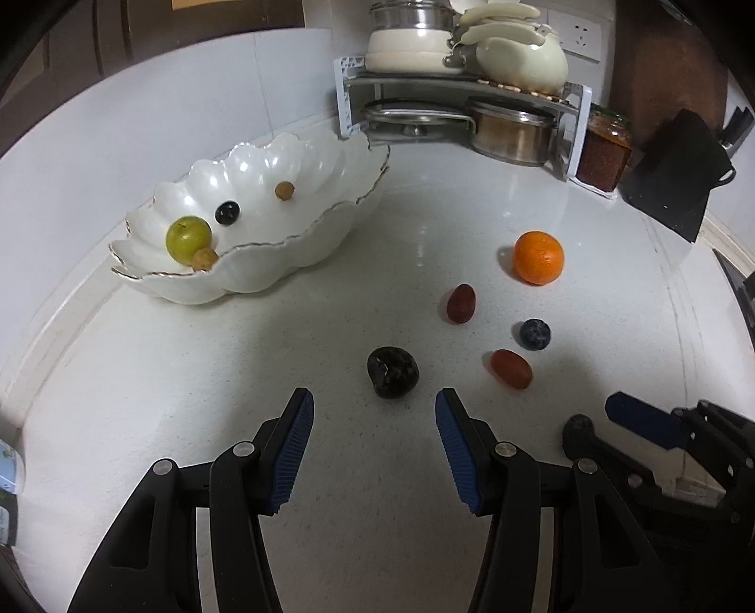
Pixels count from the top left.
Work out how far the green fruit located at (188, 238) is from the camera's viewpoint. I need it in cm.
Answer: 21.6 cm
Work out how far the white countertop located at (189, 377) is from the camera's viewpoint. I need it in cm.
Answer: 17.6 cm
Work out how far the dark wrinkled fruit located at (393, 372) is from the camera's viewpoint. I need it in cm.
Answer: 15.0 cm
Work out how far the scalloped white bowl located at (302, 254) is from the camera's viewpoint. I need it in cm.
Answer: 18.7 cm
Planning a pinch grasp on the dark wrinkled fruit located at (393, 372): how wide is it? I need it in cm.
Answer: 2.6 cm
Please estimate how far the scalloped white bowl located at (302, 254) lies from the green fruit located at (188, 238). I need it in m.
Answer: 0.128 m
